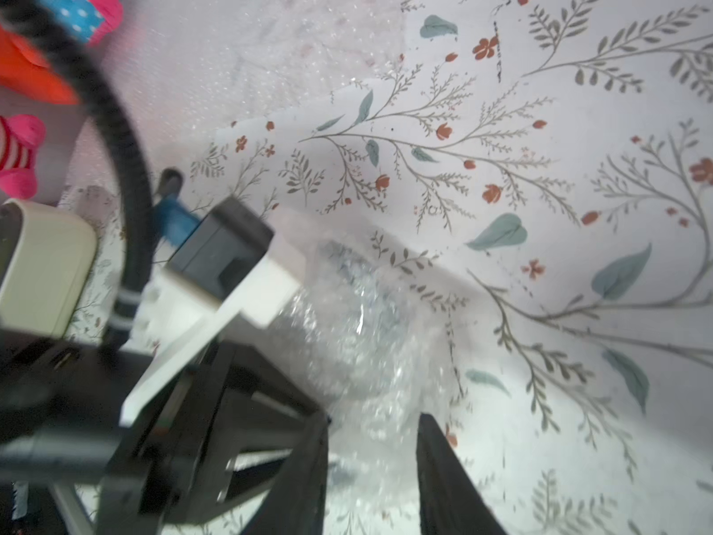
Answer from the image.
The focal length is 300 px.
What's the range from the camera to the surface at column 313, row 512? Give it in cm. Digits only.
7.8
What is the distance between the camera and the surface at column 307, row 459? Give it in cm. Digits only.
7.5
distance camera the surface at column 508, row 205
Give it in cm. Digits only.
17.7
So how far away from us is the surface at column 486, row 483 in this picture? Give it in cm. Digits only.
15.8
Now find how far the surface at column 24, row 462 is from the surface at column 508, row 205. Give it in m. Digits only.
0.257
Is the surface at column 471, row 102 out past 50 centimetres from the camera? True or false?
False.
